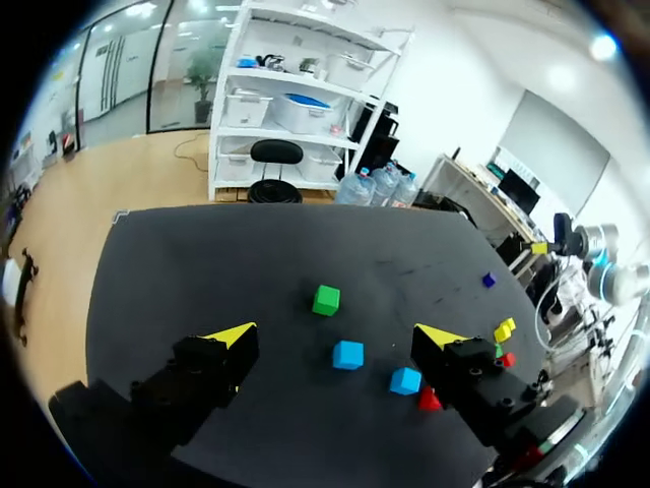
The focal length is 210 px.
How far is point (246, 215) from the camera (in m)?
0.38
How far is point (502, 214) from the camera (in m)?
2.40
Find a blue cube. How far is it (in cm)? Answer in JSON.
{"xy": [348, 353], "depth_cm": 23.6}
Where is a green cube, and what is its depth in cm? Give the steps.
Location: (326, 300)
Endpoints: (323, 314), (330, 287)
Size in the image = sqrt((330 - 323)^2 + (314 - 287)^2) = 28 px
Real size: about 3.9 cm
Distance from the camera = focal length * real size / size in the image = 210 * 3.9 / 28 = 29.2 cm
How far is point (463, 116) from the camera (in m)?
2.03
